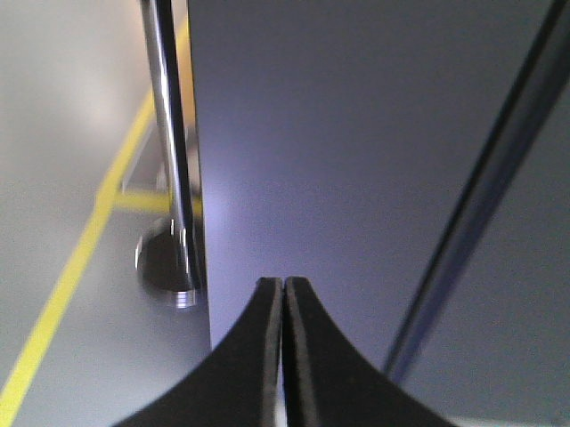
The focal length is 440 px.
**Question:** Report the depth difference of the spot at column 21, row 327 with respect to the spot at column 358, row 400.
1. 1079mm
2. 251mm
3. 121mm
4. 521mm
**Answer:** 1

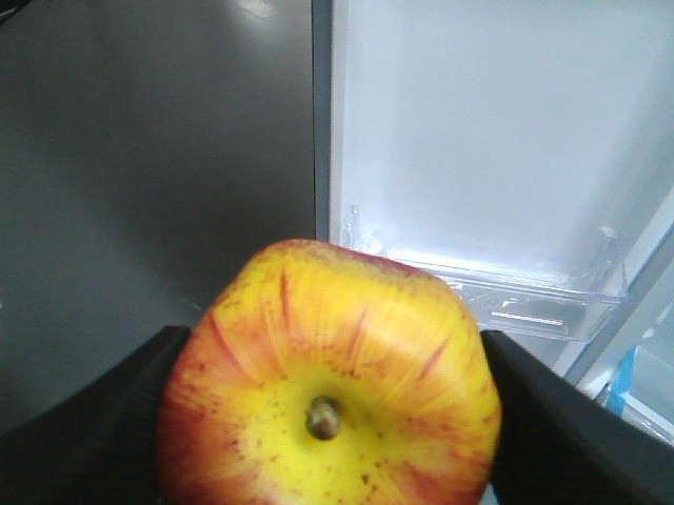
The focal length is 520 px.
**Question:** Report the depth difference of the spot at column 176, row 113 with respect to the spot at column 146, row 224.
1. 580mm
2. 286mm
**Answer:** 2

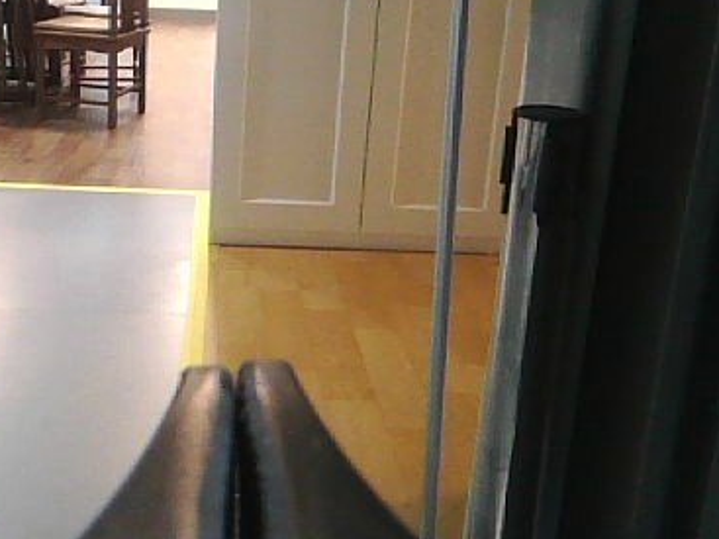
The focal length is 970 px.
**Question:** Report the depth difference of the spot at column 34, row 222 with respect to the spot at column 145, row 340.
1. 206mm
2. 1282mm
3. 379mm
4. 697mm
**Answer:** 4

